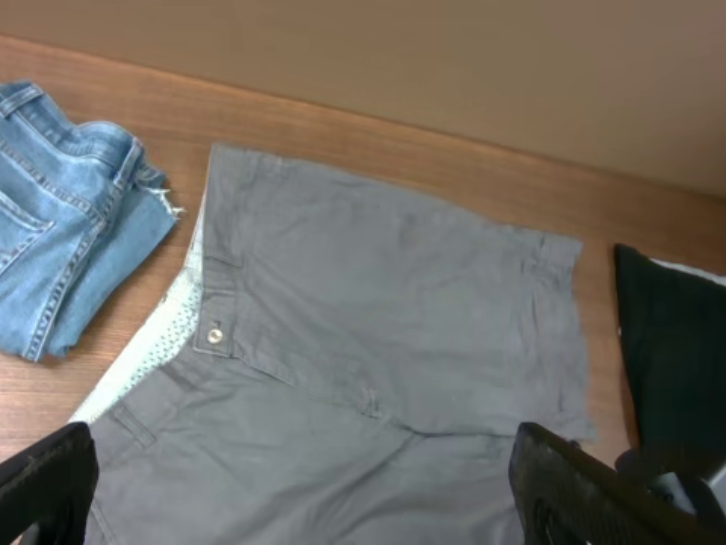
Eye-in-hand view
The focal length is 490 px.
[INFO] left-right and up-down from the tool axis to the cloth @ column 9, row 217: 0.266 m left, then 0.074 m down
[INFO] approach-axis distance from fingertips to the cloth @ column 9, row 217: 0.341 m
